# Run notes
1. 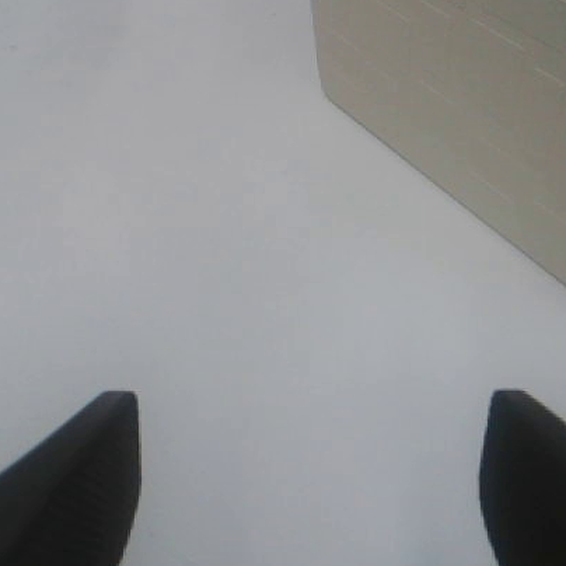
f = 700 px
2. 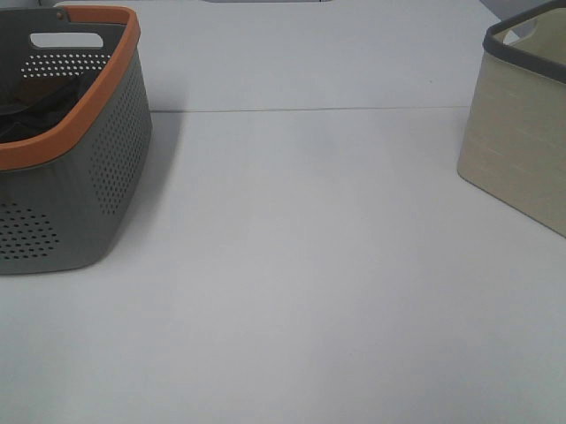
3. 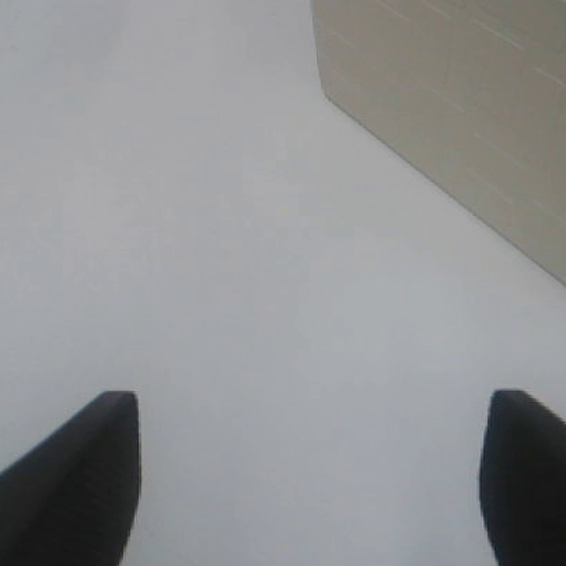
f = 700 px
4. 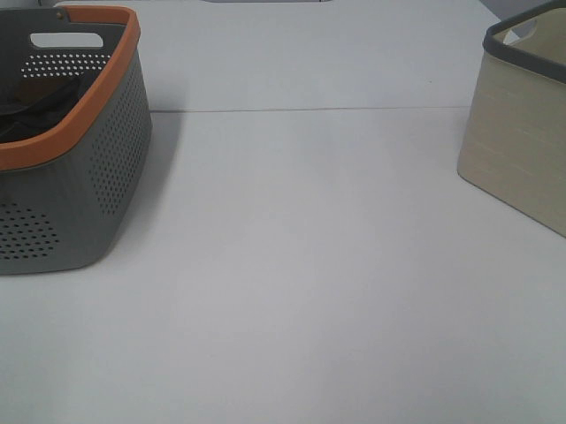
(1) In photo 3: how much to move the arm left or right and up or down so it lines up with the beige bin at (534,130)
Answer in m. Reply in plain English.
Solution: Move 0.122 m right and 0.004 m up.
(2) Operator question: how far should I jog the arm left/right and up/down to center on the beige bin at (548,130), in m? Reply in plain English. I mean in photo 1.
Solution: Jog 0.127 m right and 0.005 m up.
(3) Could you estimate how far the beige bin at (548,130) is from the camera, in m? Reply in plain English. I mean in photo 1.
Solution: I'd say 0.359 m.
